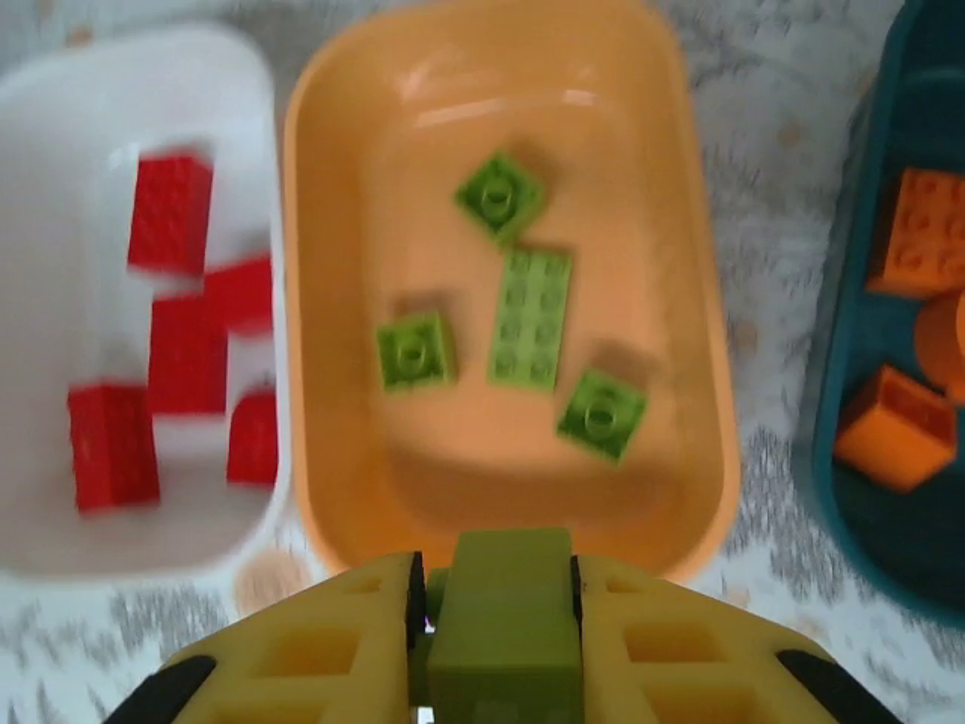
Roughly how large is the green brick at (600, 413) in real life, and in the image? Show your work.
True size ≈ 3.0 cm
Edges: (570, 398), (635, 431)
Size in pixels = √((635 - 570)² + (431 - 398)²) = 73 px
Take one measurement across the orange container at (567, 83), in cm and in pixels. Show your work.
True size ≈ 16.4 cm
Edges: (289, 300), (716, 282)
Size in pixels = √((716 - 289)² + (300 - 282)²) = 427 px
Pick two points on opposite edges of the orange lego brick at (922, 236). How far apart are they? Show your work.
True size ≈ 5.1 cm
Edges: (913, 296), (933, 170)
Size in pixels = √((933 - 913)² + (296 - 170)²) = 128 px
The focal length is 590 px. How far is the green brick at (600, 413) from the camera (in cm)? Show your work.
Depth = focal length · true size / size in pixels = 590 · 3.0 / 73 = 24.2 cm
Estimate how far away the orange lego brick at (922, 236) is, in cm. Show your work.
Depth = focal length · true size / size in pixels = 590 · 5.1 / 128 = 23.5 cm
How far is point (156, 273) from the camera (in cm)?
31.0
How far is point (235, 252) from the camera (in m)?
0.315
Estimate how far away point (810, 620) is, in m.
0.249
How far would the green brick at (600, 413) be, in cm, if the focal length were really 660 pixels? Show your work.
Depth = focal length · true size / size in pixels = 660 · 3.0 / 73 = 27.1 cm
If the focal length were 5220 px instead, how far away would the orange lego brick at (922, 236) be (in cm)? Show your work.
Depth = focal length · true size / size in pixels = 5220 · 5.1 / 128 = 208.0 cm
